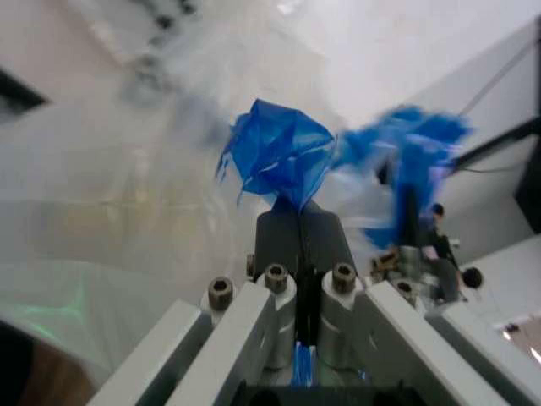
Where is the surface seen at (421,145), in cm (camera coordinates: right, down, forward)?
(13.2, -3.9, 23.7)

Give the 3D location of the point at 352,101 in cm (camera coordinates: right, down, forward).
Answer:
(20.1, -18.9, 66.3)

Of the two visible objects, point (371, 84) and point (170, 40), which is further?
point (371, 84)

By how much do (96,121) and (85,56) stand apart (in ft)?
0.405

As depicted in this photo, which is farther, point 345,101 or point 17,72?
point 345,101

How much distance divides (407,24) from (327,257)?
1.922 feet

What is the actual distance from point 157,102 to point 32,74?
0.688 feet

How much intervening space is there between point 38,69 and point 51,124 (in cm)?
10.5

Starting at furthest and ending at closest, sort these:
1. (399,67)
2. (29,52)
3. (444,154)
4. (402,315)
(399,67)
(29,52)
(444,154)
(402,315)

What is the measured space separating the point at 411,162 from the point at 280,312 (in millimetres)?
205

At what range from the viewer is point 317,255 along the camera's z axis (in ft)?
0.348

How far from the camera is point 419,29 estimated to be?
55.8 centimetres

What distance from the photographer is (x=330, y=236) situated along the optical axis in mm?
116

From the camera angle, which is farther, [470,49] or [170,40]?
[470,49]

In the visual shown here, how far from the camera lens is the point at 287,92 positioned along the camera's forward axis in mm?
602

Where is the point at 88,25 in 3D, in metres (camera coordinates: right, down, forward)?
(-0.286, -0.214, 0.430)

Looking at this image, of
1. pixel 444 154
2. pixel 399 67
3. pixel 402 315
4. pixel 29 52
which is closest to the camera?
pixel 402 315

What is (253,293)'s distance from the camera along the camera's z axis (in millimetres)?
82

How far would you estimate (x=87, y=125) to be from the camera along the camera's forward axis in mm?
570

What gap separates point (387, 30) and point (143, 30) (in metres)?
0.455

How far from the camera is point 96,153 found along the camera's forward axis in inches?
23.06

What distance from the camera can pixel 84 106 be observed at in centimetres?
54.0

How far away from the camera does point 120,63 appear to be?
0.474 meters
